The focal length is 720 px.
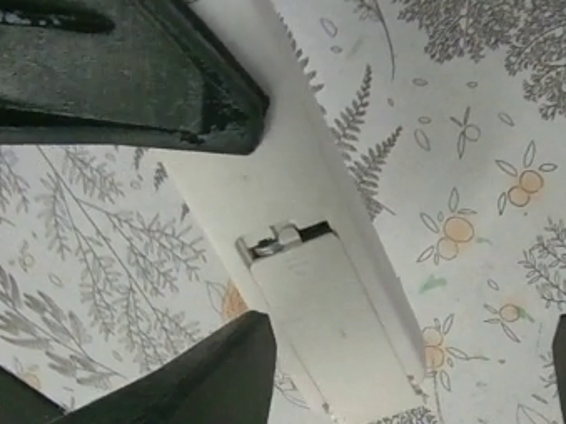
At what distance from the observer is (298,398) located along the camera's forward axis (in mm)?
346

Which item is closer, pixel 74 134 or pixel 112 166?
pixel 74 134

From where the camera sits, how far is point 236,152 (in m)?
0.16

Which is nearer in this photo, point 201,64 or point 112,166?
point 201,64

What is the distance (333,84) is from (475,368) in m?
0.14

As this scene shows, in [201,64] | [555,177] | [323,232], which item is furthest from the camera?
[555,177]

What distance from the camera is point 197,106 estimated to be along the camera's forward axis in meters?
0.15

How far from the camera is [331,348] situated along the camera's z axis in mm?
188

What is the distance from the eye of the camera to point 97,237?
1.185 ft

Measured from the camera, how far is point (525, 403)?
30.8cm

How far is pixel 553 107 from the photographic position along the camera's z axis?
276 millimetres

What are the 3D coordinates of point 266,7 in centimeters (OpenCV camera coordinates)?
(-0.3, -4.3, 15.6)

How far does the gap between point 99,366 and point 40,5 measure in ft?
0.87

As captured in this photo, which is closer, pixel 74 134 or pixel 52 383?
pixel 74 134

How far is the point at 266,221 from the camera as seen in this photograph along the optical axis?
0.17 m

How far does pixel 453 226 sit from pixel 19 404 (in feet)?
0.81

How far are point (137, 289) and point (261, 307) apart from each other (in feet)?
0.62

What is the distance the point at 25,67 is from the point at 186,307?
21.9cm

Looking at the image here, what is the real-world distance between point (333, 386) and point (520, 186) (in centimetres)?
13.8

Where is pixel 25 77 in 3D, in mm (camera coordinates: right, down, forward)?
(-48, -25, 149)

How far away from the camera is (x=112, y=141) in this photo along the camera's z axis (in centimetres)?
15.3

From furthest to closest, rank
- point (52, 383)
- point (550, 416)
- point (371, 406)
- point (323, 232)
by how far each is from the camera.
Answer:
point (52, 383) > point (550, 416) > point (371, 406) > point (323, 232)

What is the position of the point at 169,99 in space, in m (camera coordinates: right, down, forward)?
(-0.022, -0.022, 0.151)
